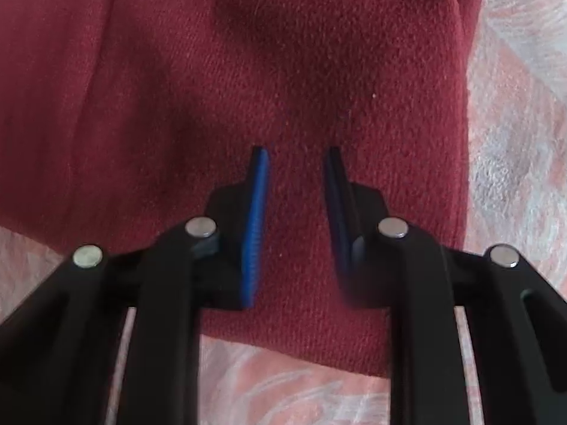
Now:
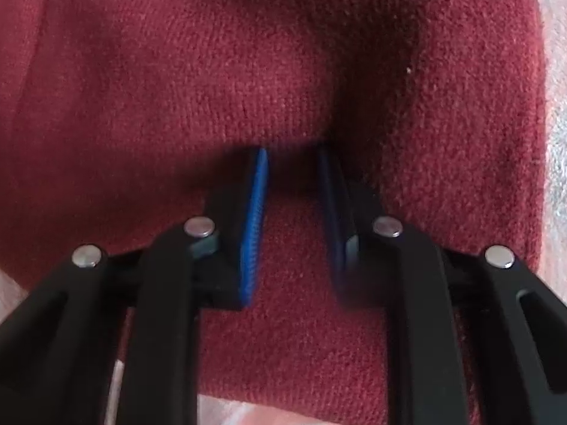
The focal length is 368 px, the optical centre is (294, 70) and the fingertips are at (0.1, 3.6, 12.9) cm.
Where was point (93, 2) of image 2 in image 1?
[149, 41]
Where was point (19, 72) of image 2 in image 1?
[80, 87]
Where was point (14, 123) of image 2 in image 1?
[76, 128]
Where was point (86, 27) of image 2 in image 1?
[142, 59]
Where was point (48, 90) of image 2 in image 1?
[109, 103]
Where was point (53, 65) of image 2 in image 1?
[113, 85]
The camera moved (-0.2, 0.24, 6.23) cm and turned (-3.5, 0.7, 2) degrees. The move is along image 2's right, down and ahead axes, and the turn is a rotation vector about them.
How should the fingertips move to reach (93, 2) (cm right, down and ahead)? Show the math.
Same point in image 1: (149, 41)
Lens distortion: too large to triangulate
Depth ≈ 14.3 cm
Right of the camera ≈ -8.9 cm
Down from the camera ≈ -3.0 cm
Offset = (right, down, depth) - fingertips = (-8.9, -3.0, 14.3) - (0.1, 3.6, 12.9) = (-9.0, -6.6, 1.4) cm
Would closing now pinch that exact spot? no
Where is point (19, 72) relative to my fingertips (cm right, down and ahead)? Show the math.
Same point in image 1: (80, 87)
Lens distortion: too large to triangulate
Depth ≈ 15.3 cm
Right of the camera ≈ -14.3 cm
Down from the camera ≈ 0.1 cm
Offset = (right, down, depth) - fingertips = (-14.3, 0.1, 15.3) - (0.1, 3.6, 12.9) = (-14.4, -3.5, 2.4) cm
Would closing now pinch that exact spot? no
